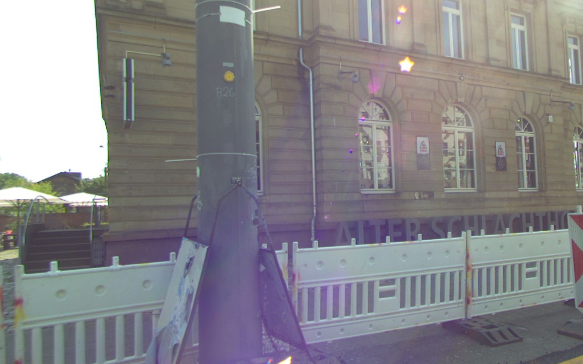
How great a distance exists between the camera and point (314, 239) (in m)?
12.1

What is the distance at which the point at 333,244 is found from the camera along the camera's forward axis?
38.0 ft

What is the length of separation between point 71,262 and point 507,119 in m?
13.8

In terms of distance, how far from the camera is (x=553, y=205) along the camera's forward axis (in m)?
15.6

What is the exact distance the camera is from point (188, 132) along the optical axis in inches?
445

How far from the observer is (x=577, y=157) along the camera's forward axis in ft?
57.9

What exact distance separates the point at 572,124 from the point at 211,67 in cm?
1826

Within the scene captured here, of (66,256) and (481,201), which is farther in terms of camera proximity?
(481,201)

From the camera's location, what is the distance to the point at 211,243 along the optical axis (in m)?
11.3

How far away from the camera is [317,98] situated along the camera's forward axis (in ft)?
40.6

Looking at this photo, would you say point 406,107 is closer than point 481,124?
Yes

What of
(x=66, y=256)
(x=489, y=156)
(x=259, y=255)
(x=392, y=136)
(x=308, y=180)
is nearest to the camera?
(x=66, y=256)

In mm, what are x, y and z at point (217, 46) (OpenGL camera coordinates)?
(-531, 954, -3297)

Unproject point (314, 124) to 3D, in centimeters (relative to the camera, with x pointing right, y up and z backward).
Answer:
(67, 155, -1248)

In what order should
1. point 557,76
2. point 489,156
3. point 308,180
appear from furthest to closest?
point 557,76 > point 489,156 > point 308,180

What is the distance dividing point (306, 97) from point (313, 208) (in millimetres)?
3044

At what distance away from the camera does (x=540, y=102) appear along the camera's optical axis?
15540mm

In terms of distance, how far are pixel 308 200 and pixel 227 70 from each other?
9249mm

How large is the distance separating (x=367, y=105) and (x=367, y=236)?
3.79m

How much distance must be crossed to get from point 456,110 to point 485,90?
127 centimetres

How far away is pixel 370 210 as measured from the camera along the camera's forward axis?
1256 cm

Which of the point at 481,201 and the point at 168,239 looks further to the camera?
the point at 481,201

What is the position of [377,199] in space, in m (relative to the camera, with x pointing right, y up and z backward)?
(2.53, -0.49, -12.67)
